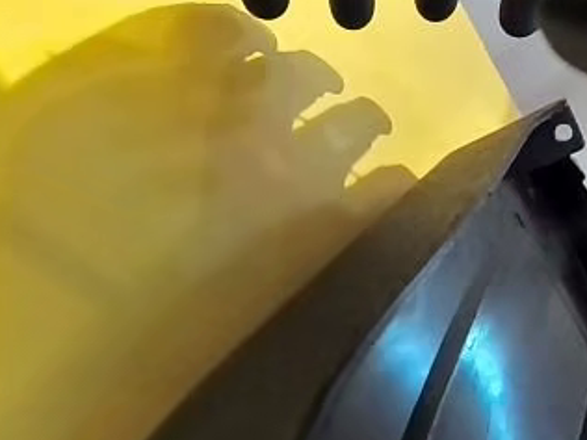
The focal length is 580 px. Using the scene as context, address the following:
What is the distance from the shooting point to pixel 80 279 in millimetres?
125

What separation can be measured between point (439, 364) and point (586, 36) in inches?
2.80

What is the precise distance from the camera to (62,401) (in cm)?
11.6

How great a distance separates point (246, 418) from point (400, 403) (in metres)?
0.025

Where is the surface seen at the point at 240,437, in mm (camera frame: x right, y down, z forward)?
(-7, 31, 90)

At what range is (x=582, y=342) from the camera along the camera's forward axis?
0.177m

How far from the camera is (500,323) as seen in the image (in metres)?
0.139

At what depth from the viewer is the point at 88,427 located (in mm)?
117

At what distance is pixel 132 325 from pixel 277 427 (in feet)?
0.181

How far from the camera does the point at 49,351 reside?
11.7cm

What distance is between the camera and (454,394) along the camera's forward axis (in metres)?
0.114

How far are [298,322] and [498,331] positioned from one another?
5.5 cm

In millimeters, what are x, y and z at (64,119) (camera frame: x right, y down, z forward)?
(-47, -21, 128)

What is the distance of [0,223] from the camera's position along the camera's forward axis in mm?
118

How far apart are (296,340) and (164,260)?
45 millimetres

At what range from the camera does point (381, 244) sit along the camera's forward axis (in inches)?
5.41

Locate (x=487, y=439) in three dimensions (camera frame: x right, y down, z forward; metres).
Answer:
(0.041, 0.046, 0.121)

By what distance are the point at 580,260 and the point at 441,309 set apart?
10.9 centimetres
